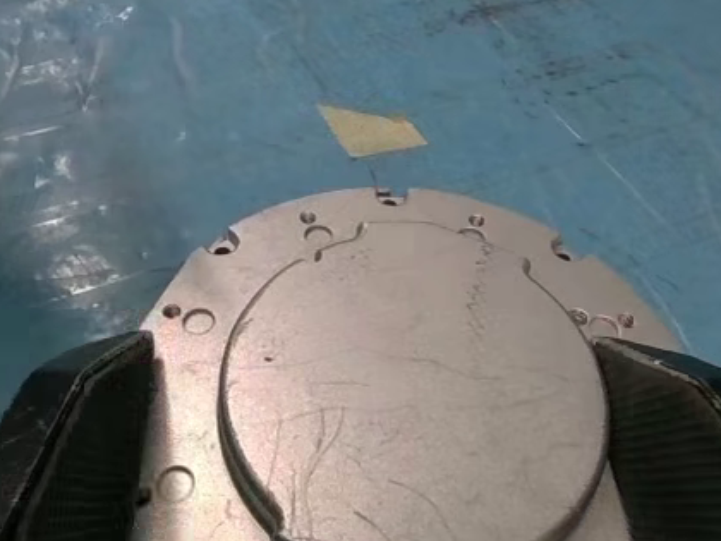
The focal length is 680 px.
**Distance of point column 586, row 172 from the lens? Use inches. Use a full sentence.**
Point column 586, row 172 has a depth from the camera of 7.9 inches.

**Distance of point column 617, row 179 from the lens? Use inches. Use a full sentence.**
Point column 617, row 179 has a depth from the camera of 7.9 inches.

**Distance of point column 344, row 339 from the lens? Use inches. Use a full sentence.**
Point column 344, row 339 has a depth from the camera of 3.8 inches.

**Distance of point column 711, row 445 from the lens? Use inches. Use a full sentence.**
Point column 711, row 445 has a depth from the camera of 3.0 inches.

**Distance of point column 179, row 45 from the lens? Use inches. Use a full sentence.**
Point column 179, row 45 has a depth from the camera of 9.3 inches.

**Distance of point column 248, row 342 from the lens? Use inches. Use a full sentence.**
Point column 248, row 342 has a depth from the camera of 3.8 inches.

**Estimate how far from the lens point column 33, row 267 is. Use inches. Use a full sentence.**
The distance from the camera to point column 33, row 267 comes out to 6.6 inches.

